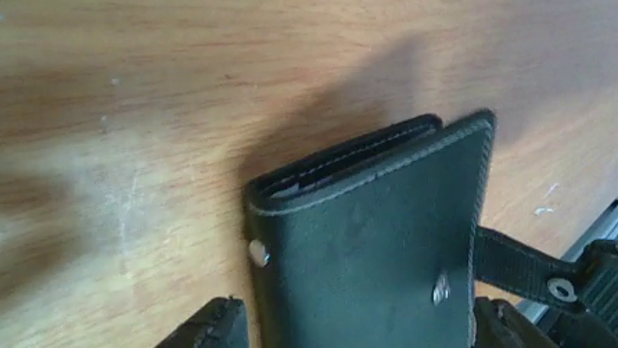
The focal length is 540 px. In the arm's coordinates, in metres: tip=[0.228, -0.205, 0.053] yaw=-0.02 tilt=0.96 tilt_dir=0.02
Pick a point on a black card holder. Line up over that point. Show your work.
Black card holder: pixel (365, 226)
Going straight down, the gripper lands at: (193, 239)
Error right in the picture ≈ 0.036 m
Error up in the picture ≈ -0.008 m (measured in the arm's xy plane; from this camera angle, the point appears above the landing spot)
Picture right, in the arm's axes = (cos(yaw), sin(yaw)) = (cos(-0.02), sin(-0.02)) = (1.000, -0.020)
Picture up, in the arm's axes = (-sin(yaw), cos(yaw)) = (0.020, 1.000)
Move = error right × picture right + error up × picture up = 0.036 × (1.000, -0.020) + (-0.008) × (0.020, 1.000) = (0.036, -0.009) m
New position = tip + move = (0.228, -0.205) + (0.036, -0.009) = (0.264, -0.214) m
Distance to move = √(0.036² + (-0.009)²) = 0.037 m
Lined up before moving (within 0.02 m)? 0.037 ≥ 0.02, so no
